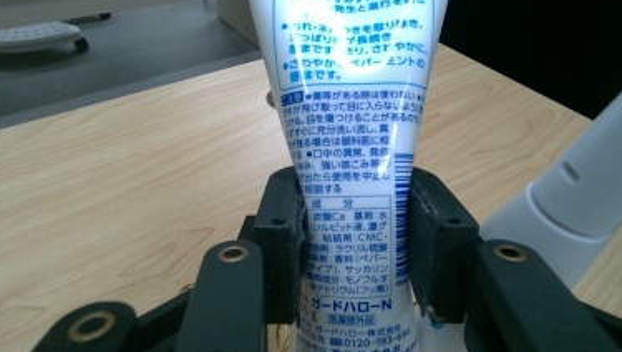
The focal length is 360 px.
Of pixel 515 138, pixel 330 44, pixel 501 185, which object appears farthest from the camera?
pixel 515 138

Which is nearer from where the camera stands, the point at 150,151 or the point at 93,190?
the point at 93,190

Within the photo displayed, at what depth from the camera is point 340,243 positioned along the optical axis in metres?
0.089

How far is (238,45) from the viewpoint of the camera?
1569 millimetres

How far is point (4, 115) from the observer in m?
1.138

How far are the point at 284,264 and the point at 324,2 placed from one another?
62 mm

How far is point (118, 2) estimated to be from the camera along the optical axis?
3.470 ft

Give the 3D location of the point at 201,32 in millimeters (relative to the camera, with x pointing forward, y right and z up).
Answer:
(1636, -501, 657)

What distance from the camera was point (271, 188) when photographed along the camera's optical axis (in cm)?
9.1

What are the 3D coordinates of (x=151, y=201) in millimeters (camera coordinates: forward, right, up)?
(252, -112, -18)

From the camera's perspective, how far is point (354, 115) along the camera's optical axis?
0.284ft

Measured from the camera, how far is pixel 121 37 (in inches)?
60.72

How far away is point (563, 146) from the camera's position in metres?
0.333

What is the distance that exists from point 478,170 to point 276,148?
6.72 inches

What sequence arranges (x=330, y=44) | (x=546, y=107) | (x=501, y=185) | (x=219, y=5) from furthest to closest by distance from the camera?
1. (x=219, y=5)
2. (x=546, y=107)
3. (x=501, y=185)
4. (x=330, y=44)

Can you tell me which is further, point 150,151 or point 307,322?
point 150,151

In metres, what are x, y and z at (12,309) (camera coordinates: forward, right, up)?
(0.193, -0.162, -0.072)

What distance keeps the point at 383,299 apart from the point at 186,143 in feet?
0.809

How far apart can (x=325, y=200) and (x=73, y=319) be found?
2.17 inches

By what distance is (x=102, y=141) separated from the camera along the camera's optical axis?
0.953 ft

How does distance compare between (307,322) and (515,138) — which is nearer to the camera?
(307,322)

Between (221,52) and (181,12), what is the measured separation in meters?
0.464

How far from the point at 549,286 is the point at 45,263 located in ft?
0.830
